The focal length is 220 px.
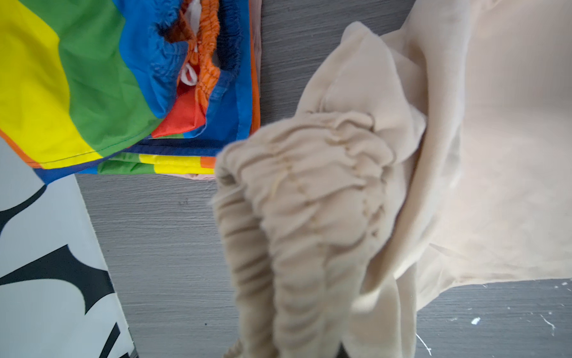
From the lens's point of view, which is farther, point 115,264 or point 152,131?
point 115,264

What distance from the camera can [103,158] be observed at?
19.9 centimetres

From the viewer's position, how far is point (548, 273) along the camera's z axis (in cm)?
22.4

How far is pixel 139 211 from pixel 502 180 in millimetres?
428

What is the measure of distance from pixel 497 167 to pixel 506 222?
0.187 feet

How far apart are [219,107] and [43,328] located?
1.345 ft

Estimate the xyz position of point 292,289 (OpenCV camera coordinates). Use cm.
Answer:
(0.2, 3.3, 7.0)

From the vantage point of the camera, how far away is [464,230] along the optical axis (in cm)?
21.7

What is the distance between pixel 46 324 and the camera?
0.337 metres

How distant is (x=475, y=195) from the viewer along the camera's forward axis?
20.5 centimetres

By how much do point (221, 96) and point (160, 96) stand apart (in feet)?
0.145

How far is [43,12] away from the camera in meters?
0.163

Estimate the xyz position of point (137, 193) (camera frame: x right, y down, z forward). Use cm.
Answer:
(-20.1, 1.7, 30.2)

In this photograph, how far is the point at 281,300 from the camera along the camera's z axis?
71mm

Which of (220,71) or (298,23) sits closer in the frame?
(220,71)

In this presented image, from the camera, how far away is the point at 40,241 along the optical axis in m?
0.337

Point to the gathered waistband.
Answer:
[311,217]

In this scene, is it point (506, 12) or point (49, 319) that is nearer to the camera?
point (506, 12)
